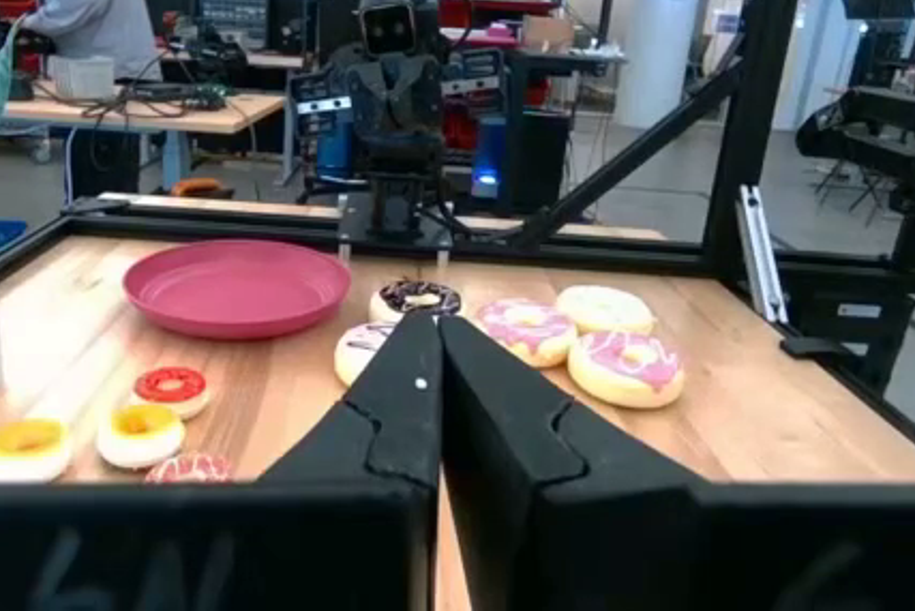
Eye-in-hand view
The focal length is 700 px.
* **remaining gripper advance to the donut at pixel [622, 365]:** 34 cm
* **hand lateral shift for the donut at pixel [622, 365]:** right 17 cm
* **Image-frame vertical shift to point the gripper at the donut at pixel [622, 365]:** down
